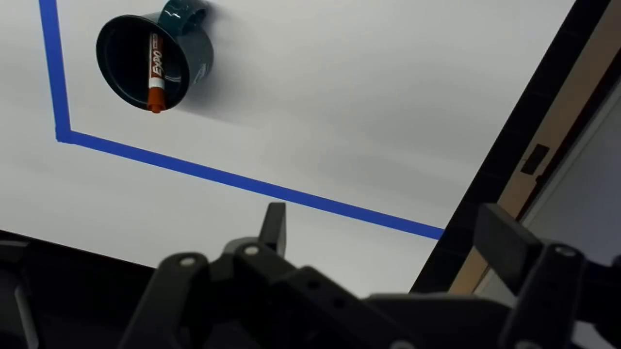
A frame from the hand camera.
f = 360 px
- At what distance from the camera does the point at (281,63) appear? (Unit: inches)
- Its depth is about 18.2 in.
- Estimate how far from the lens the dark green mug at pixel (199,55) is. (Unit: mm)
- The camera is 418 mm from the dark green mug at pixel (199,55).
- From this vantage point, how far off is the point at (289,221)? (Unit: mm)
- Estimated at 592 mm.
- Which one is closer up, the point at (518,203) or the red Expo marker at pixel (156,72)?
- The closer one is the red Expo marker at pixel (156,72).
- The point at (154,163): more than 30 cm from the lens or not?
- Yes.
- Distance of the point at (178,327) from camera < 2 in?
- No.
